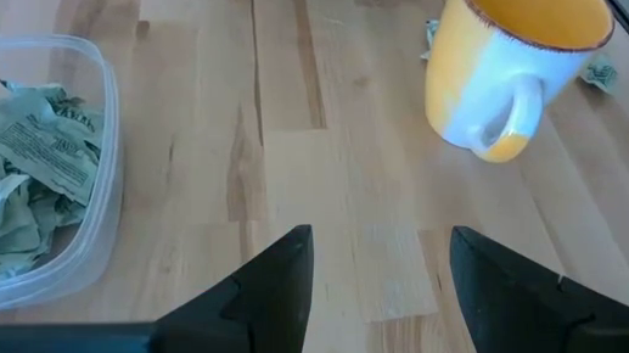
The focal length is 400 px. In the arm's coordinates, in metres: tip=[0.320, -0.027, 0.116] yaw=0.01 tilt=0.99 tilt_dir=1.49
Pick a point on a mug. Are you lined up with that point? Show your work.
Mug: at (509, 55)
Going straight down, the gripper lands at: (338, 343)
Error right in the image ≈ 0.071 m
Error up in the image ≈ 0.112 m
Image right, in the arm's axes = (cos(yaw), sin(yaw)) = (cos(0.01), sin(0.01)) = (1.000, 0.010)
Image up, in the arm's axes = (-sin(yaw), cos(yaw)) = (-0.010, 1.000)
Move = error right × image right + error up × image up = 0.071 × (1.000, 0.010) + 0.112 × (-0.010, 1.000) = (0.070, 0.113) m
Target = tip + move = (0.320, -0.027) + (0.070, 0.113) = (0.390, 0.086) m
Length of the move = √(0.070² + 0.113²) = 0.133 m
Lined up (within 0.02 m)? 0.133 ≥ 0.02, so no
